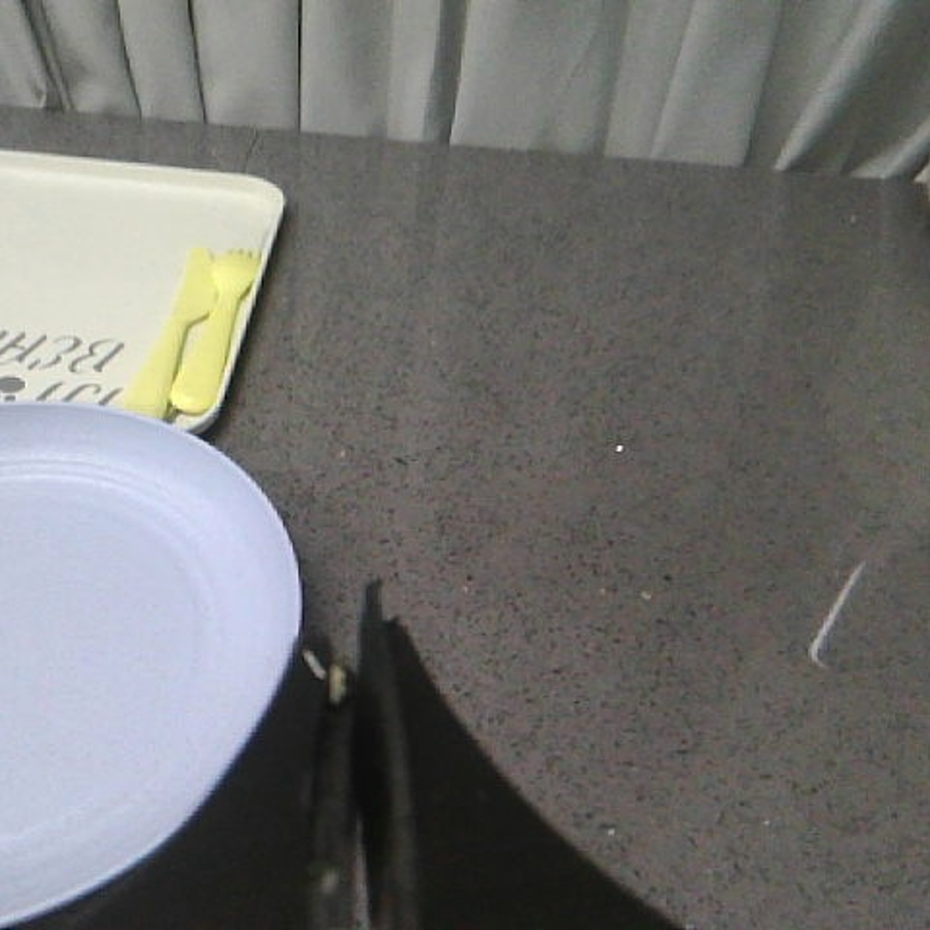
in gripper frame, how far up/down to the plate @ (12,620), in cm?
12.2 down
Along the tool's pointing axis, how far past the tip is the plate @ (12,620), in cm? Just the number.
22.0
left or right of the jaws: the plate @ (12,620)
left
